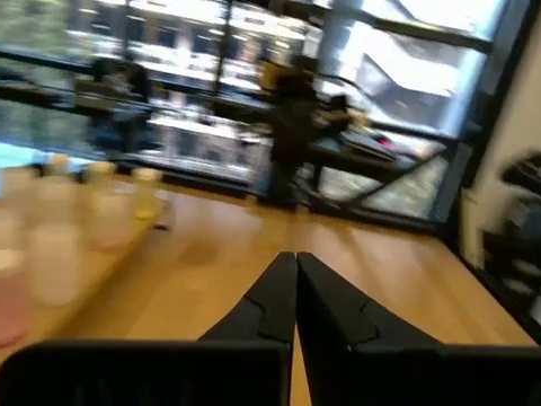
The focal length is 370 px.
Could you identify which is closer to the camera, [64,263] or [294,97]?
[64,263]

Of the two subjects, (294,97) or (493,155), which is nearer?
(294,97)

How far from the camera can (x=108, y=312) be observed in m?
0.356

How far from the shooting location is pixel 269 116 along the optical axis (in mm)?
586

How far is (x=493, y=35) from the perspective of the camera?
2.391 feet

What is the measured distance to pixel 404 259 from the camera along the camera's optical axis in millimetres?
615

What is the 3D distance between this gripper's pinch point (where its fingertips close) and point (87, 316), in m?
0.312

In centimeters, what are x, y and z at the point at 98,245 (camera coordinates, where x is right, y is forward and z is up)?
(-18.5, 38.5, -4.5)

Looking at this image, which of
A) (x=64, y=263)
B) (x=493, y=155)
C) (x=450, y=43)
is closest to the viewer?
(x=64, y=263)

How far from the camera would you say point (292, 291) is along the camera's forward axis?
0.077m

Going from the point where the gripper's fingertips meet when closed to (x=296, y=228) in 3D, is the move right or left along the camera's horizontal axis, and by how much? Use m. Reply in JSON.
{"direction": "right", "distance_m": 0.039}

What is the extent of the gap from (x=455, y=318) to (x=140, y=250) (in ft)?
1.381

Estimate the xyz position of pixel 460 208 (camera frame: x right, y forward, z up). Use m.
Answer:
(0.392, 0.759, -0.011)

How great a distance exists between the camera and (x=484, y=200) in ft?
2.636

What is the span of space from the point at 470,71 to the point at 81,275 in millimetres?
840

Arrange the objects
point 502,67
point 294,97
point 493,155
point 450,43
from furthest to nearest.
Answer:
point 450,43, point 493,155, point 502,67, point 294,97

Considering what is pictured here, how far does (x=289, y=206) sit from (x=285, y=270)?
657 millimetres

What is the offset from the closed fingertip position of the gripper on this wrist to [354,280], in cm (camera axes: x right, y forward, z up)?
(11.0, 40.5, -8.9)

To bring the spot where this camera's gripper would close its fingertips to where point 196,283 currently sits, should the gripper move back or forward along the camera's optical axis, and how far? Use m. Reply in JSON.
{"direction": "forward", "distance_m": 0.324}

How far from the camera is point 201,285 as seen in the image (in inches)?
16.95

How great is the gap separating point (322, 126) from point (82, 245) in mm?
403

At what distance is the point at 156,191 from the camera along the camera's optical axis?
47.8cm

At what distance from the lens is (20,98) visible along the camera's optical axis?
1725 mm

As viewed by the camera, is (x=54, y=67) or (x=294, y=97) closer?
(x=294, y=97)

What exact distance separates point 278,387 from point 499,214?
0.925m

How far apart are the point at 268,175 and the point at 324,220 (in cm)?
15.7

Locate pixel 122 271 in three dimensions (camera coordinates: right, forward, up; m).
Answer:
(-0.176, 0.425, -0.081)
